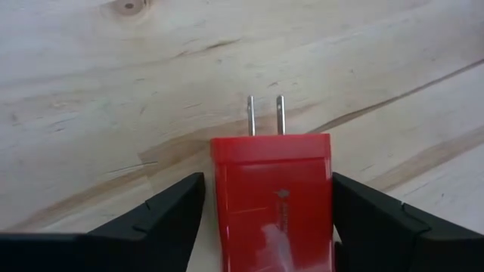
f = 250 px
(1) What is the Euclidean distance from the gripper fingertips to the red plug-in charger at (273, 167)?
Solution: Approximately 0.8 inches
